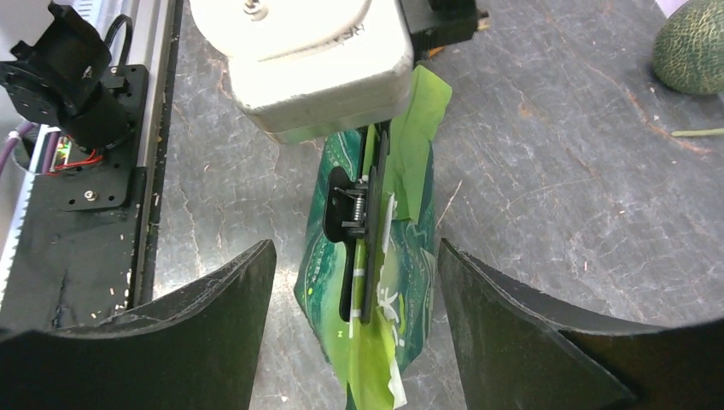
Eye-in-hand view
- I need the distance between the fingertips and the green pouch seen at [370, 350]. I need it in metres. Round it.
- 0.06 metres
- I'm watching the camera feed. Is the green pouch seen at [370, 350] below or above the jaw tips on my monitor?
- below
